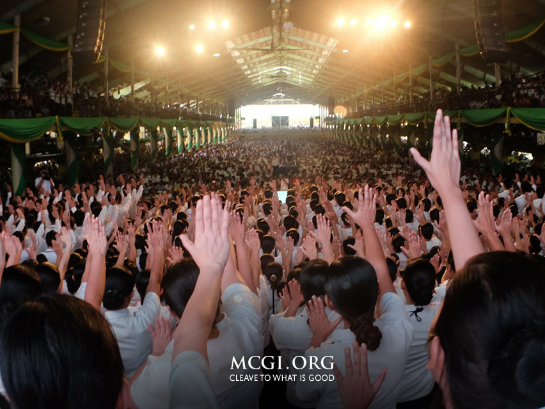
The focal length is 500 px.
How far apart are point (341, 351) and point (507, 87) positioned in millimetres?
12684

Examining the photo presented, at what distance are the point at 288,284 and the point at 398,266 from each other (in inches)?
86.9

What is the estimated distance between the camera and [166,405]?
1.75 m

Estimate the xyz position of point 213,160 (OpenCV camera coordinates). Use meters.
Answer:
(-2.73, -2.06, 23.51)

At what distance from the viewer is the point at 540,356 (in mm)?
1057

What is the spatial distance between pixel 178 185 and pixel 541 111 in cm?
939

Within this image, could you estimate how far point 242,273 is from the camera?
294cm

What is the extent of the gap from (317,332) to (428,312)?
774mm

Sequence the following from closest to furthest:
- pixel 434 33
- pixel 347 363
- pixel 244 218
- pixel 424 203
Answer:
pixel 347 363 < pixel 244 218 < pixel 424 203 < pixel 434 33

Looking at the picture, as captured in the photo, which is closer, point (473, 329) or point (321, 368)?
point (473, 329)

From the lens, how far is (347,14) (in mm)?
17157

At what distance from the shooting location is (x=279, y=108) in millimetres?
70307

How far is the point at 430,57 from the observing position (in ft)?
64.0

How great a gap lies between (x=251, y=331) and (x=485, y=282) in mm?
1160

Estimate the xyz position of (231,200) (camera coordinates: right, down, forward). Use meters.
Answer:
(-0.68, -0.07, 8.38)

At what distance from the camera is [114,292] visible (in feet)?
9.34

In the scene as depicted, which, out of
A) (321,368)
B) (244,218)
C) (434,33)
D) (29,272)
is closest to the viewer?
(321,368)

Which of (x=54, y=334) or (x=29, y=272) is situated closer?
(x=54, y=334)

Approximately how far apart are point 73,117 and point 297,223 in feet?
27.9

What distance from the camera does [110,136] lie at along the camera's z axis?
51.4 ft

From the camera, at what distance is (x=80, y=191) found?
33.9ft

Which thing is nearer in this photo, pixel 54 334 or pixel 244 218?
pixel 54 334

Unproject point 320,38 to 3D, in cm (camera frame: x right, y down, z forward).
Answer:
(237, -826, 2490)
